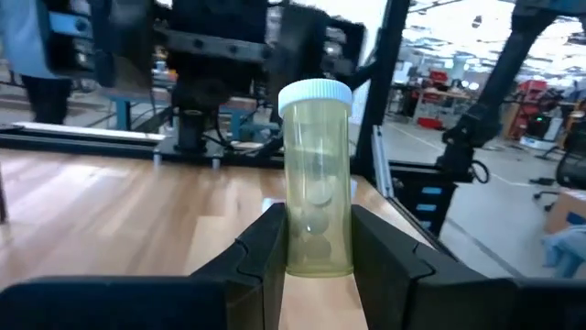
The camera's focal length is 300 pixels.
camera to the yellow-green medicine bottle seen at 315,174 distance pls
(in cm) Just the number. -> 9.5
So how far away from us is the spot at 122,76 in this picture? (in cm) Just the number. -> 15.4
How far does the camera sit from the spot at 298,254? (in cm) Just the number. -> 9.3
